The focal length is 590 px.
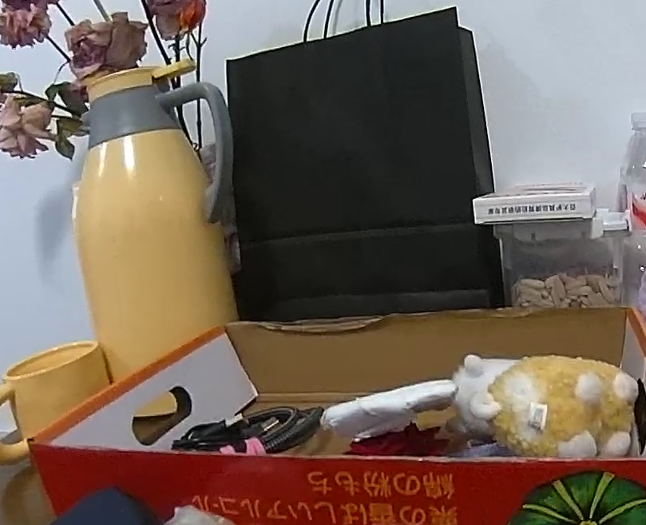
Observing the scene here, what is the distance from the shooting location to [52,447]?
0.285 meters

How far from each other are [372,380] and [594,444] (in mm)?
226

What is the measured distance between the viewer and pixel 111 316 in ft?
1.657

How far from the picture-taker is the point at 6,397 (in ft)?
1.452

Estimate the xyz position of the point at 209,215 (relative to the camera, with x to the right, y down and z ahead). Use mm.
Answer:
(-99, -43, 515)

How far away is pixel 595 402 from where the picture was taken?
0.253 metres

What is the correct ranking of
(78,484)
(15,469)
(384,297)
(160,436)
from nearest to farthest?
(78,484), (160,436), (15,469), (384,297)

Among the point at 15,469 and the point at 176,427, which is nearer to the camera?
the point at 176,427

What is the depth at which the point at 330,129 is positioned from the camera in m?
0.575

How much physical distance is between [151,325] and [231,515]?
284 millimetres

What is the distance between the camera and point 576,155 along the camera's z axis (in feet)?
1.917

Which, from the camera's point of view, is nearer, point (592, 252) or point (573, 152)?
point (592, 252)

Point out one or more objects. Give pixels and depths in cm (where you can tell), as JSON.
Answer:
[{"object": "black cable", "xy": [249, 430]}, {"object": "yellow plush toy", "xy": [544, 414], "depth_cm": 24.8}, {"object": "red cardboard box", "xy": [337, 494], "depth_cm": 22.0}]

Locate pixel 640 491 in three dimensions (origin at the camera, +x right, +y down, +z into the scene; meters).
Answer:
(0.110, 0.076, 0.174)

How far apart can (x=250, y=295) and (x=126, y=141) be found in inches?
8.52

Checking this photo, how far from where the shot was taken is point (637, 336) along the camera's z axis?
32.4cm

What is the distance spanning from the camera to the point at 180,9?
0.528 m

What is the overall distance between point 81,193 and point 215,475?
36.4 centimetres
